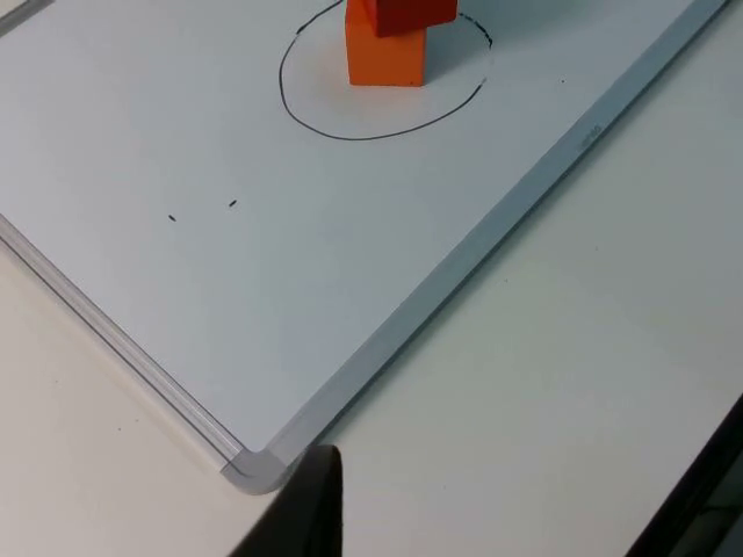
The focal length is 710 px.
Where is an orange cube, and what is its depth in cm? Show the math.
Pixel: (390, 60)
Edge pixels: (346, 42), (425, 42)
Span in pixels = 425 - 346 = 79 px
Real span ≈ 4.9 cm
Depth = focal length · real span / span in pixels = 710 · 4.9 / 79 = 44.0 cm
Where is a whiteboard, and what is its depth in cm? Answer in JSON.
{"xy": [257, 258], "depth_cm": 42.4}
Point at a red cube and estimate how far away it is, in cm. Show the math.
Pixel: (386, 22)
Edge pixels: (369, 18), (453, 18)
Span in pixels = 453 - 369 = 84 px
Real span ≈ 5.1 cm
Depth = focal length · real span / span in pixels = 710 · 5.1 / 84 = 43.1 cm
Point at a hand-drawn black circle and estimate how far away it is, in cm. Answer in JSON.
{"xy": [470, 20], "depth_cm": 50.0}
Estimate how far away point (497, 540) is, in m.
0.352
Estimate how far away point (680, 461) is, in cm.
36.5
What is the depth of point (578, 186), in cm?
44.3
